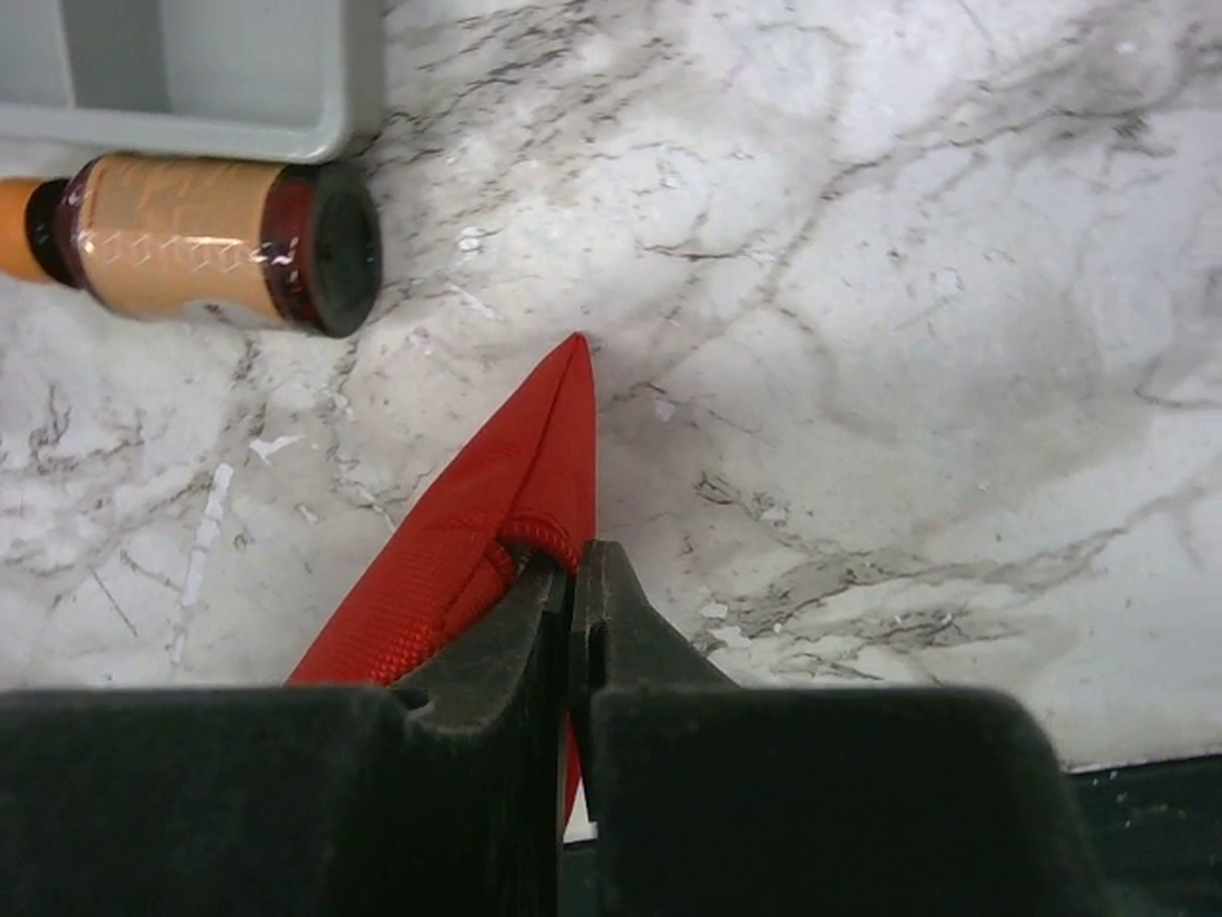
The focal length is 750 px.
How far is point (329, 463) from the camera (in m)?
0.244
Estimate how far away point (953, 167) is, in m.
0.187
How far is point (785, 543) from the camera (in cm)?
22.8
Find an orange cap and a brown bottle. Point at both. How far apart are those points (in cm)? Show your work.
Orange cap: at (20, 262), depth ≈ 19.8 cm
Brown bottle: at (193, 239), depth ≈ 17.9 cm
Gap across the image ≈ 5.8 cm
Depth gap = 19.8 - 17.9 = 1.9 cm
Straight-line distance = √(gap across the image² + depth gap²) = √(5.8² + 1.9²) = 6.1 cm
